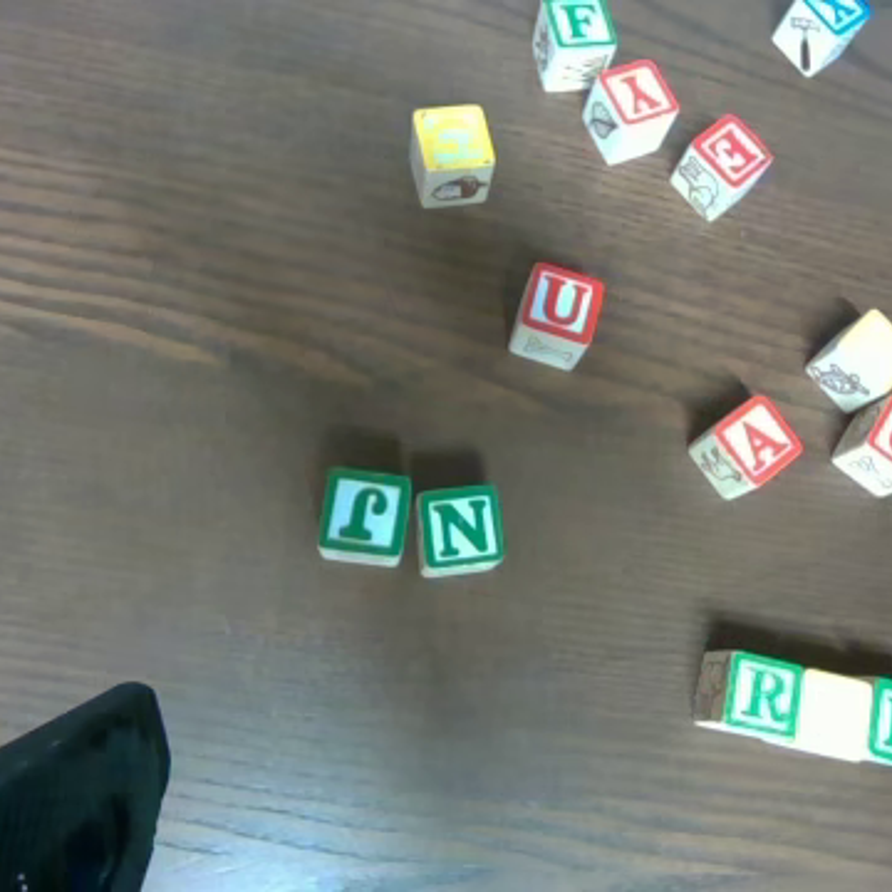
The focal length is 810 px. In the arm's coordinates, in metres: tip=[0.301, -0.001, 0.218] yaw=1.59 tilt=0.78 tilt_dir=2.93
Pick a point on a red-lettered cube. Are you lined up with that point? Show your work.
Red-lettered cube: at (749, 444)
Where the gripper would land if lowered straight down: (413, 704)
Gap right in the image ≈ 0.129 m
Gap up in the image ≈ 0.103 m
Image right, in the arm's axes = (cos(yaw), sin(yaw)) = (cos(1.59), sin(1.59)) = (-0.019, 1.000)
Image up, in the arm's axes = (-sin(yaw), cos(yaw)) = (-1.000, -0.019)
Move = gap right × image right + gap up × image up = 0.129 × (-0.019, 1.000) + 0.103 × (-1.000, -0.019) = (-0.105, 0.127) m
Goal = tip + move = (0.301, -0.001) + (-0.105, 0.127) = (0.196, 0.126) m
Length of the move = √((-0.105)² + 0.127²) = 0.165 m
Lined up (within 0.02 m)? 0.165 ≥ 0.02, so no
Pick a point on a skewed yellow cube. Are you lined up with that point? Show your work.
Skewed yellow cube: at (452, 144)
Where the gripper would land if lowered straight down: (413, 704)
Gap right in the image ≈ 0.001 m
Gap up in the image ≈ 0.225 m
Image right, in the arm's axes = (cos(yaw), sin(yaw)) = (cos(1.59), sin(1.59)) = (-0.019, 1.000)
Image up, in the arm's axes = (-sin(yaw), cos(yaw)) = (-1.000, -0.019)
Move = gap right × image right + gap up × image up = 0.001 × (-0.019, 1.000) + 0.225 × (-1.000, -0.019) = (-0.225, -0.003) m
Goal = tip + move = (0.301, -0.001) + (-0.225, -0.003) = (0.076, -0.004) m
Length of the move = √((-0.225)² + (-0.003)²) = 0.225 m
Lined up (within 0.02 m)? 0.225 ≥ 0.02, so no
